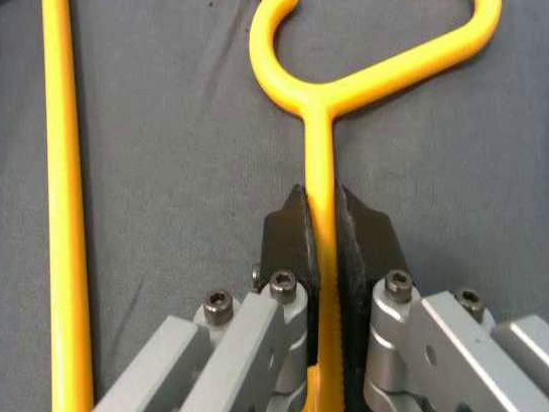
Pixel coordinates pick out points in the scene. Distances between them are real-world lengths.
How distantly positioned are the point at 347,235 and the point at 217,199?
6.1 cm

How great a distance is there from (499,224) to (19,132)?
220 millimetres

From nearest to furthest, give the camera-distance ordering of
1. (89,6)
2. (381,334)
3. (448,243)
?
(381,334)
(448,243)
(89,6)

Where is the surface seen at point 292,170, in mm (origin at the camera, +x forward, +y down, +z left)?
(146, -12, -8)

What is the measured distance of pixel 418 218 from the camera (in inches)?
5.38

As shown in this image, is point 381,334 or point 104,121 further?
point 104,121

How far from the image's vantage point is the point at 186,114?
15.6 centimetres

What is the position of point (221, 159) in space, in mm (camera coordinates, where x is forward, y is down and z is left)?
(149, -16, 24)

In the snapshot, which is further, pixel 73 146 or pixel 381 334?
pixel 73 146

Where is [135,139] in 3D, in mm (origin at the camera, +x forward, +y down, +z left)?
(153, -23, 64)

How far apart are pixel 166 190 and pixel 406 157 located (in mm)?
108

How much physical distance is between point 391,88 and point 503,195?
61 mm

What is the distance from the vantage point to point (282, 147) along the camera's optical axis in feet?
0.491

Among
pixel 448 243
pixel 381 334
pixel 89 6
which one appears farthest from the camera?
pixel 89 6

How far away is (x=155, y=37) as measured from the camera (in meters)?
0.169

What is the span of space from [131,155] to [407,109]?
12.9 cm

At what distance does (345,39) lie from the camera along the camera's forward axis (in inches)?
6.61

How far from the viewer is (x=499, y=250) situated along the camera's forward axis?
0.433 ft

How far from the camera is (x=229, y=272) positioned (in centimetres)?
13.3

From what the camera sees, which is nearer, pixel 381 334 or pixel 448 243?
pixel 381 334

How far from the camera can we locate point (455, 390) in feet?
0.205

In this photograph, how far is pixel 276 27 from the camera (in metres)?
0.169

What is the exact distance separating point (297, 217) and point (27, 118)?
0.139 m
